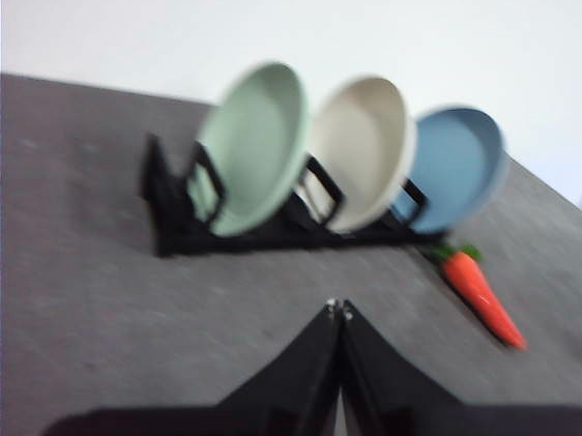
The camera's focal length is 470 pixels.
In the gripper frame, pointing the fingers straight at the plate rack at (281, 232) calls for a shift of 3 inches to the left and 5 inches down.
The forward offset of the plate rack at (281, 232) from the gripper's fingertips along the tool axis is 16 inches.
